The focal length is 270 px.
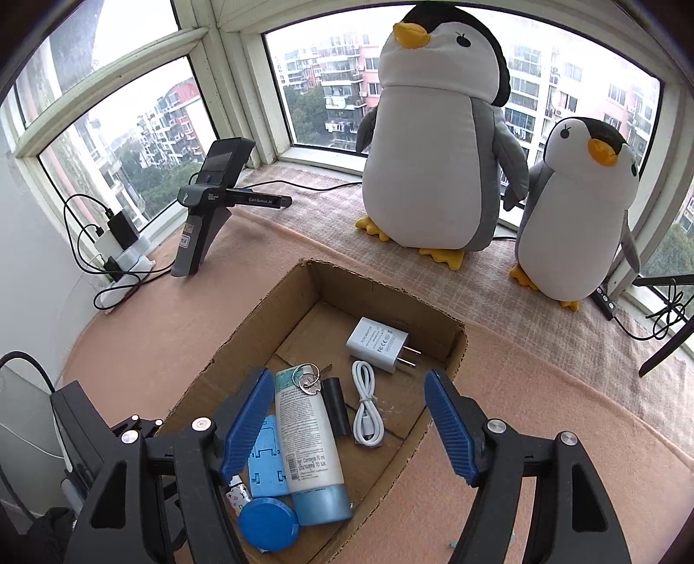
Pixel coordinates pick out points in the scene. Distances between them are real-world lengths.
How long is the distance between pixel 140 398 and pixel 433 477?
13.83 inches

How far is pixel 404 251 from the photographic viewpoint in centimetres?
33.0

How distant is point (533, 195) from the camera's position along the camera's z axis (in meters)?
0.21

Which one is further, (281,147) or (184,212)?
(281,147)

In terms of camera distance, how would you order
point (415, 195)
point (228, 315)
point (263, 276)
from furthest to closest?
point (263, 276) > point (228, 315) > point (415, 195)

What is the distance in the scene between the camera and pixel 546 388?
204mm

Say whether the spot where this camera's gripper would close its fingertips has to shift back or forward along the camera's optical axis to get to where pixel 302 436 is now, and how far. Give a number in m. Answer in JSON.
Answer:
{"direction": "forward", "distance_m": 0.060}

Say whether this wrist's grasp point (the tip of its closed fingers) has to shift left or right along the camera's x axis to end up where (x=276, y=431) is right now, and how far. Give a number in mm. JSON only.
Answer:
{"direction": "left", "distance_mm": 65}

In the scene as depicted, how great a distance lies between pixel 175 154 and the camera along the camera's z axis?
1.373 feet

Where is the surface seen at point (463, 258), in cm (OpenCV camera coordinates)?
(14.5, -5.4, 31.2)

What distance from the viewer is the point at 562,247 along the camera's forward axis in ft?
0.67

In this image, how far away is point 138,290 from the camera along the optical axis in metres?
0.37

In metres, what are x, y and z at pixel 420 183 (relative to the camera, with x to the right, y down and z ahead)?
(0.075, -0.123, 0.253)

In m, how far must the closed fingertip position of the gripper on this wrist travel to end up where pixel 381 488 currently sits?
0.10

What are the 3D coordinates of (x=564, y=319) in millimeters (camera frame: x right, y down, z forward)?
(258, 22, 242)

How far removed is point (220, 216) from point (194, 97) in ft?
1.06

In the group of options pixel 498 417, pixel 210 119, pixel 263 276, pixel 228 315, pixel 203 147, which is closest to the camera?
pixel 498 417

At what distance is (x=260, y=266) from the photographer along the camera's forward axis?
348mm

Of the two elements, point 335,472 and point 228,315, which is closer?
point 335,472

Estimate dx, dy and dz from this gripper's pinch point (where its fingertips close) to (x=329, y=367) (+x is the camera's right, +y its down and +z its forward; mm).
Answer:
(-19, 26, 117)

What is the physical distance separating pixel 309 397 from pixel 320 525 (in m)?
0.12

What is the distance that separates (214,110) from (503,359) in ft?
2.17

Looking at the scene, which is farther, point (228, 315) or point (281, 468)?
point (228, 315)

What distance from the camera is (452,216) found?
0.865 feet

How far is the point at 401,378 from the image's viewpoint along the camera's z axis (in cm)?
23.1

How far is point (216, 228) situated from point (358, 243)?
224 mm

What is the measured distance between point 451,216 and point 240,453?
280 millimetres
